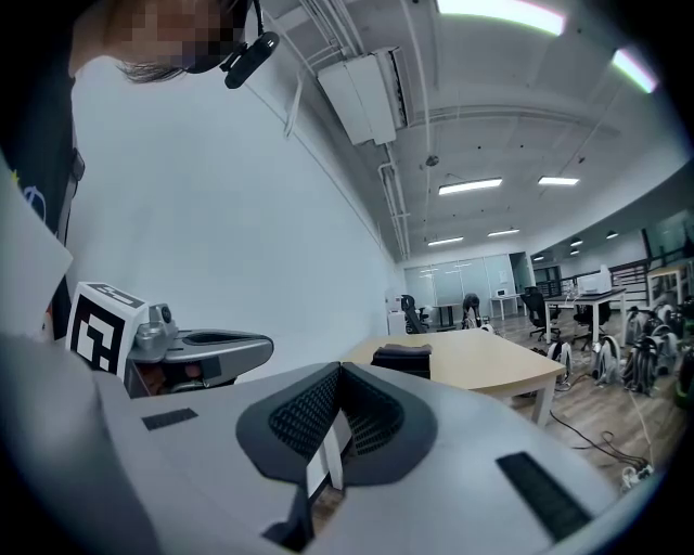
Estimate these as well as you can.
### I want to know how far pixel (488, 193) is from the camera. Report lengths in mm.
Looks like 3163 millimeters.

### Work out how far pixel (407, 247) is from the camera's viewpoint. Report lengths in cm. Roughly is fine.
470 centimeters.

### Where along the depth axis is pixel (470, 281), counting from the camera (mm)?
Estimated at 4692 millimeters.

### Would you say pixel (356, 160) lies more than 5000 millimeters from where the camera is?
no

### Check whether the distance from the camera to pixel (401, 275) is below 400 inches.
yes

